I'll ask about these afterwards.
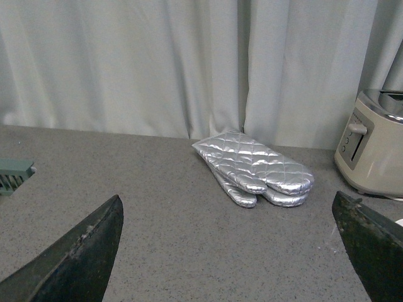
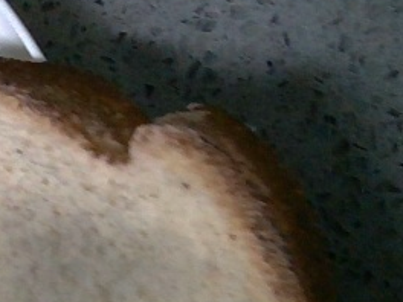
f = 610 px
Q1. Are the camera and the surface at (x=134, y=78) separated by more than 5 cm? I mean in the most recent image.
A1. Yes

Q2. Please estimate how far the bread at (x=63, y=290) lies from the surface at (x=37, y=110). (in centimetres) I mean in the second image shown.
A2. Roughly 2.6 cm

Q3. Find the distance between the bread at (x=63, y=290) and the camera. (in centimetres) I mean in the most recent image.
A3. Roughly 8.5 cm

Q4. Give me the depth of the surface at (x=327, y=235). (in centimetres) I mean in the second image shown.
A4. Roughly 10.8 cm

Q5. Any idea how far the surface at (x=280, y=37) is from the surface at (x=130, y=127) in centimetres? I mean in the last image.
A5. Roughly 3.9 cm

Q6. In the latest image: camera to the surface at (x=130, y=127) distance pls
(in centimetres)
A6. Roughly 8.3 cm

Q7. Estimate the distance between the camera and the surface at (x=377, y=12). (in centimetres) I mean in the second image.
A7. Roughly 10.6 cm

